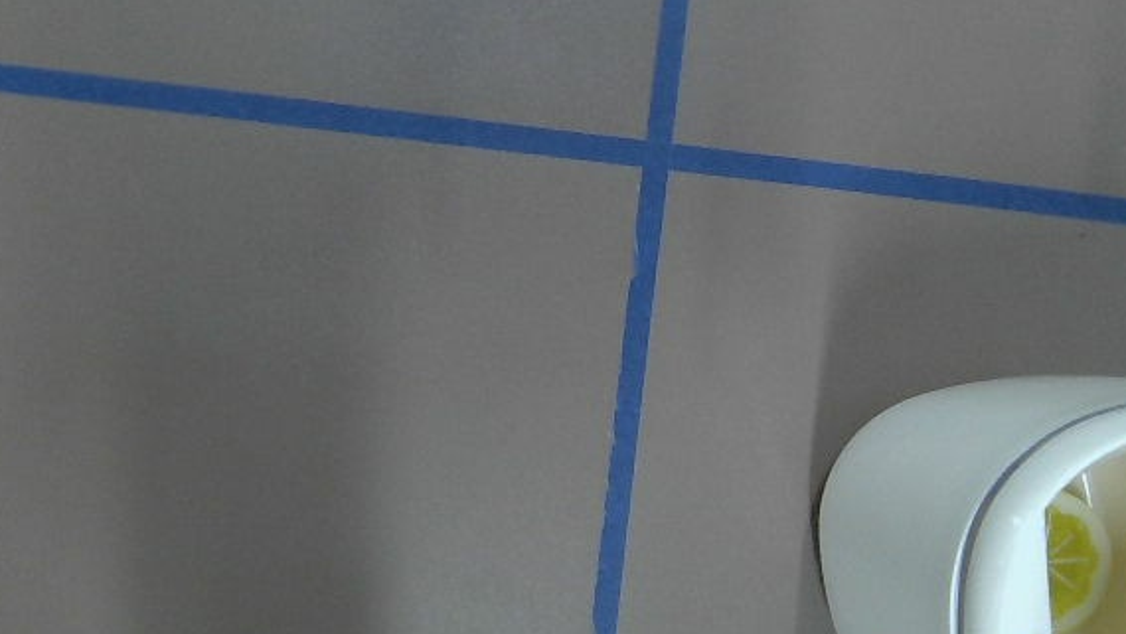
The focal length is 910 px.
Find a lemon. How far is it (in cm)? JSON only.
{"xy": [1079, 552], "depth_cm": 34.7}
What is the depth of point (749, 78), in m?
0.348
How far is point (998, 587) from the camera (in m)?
0.229
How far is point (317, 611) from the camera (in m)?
0.352
